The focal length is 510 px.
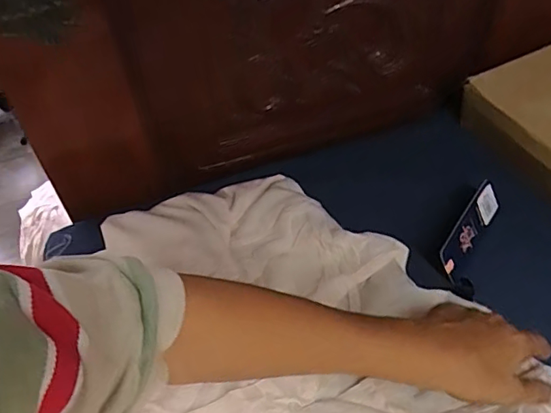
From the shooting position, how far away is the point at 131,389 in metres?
0.263

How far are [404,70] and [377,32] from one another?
0.071m

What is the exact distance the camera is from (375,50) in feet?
2.130

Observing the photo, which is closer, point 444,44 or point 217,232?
point 217,232

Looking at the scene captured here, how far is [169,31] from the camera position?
646 mm

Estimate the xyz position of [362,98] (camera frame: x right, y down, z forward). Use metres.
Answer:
(0.114, -0.142, 0.680)

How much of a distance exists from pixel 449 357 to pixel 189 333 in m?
0.179

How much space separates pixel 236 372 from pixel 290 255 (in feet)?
0.791

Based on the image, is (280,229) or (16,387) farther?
(280,229)

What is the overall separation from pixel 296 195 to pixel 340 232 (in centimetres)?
6.8

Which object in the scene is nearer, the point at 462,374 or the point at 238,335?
the point at 238,335

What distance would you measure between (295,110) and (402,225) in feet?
0.658

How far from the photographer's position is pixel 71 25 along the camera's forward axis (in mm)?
503

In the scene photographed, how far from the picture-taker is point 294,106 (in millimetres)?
663

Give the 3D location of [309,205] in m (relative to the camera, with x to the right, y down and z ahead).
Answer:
(0.037, -0.001, 0.571)

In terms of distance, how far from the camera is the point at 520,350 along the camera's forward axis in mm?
389

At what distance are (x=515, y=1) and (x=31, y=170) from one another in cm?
219.3

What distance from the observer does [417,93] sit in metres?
0.689

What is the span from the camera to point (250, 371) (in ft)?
1.053

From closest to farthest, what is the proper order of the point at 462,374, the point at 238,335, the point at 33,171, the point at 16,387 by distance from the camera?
the point at 16,387 < the point at 238,335 < the point at 462,374 < the point at 33,171

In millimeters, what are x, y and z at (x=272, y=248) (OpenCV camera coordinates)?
(-4, 46, 558)

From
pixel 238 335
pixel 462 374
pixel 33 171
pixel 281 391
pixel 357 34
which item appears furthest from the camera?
pixel 33 171

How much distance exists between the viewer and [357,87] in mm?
672
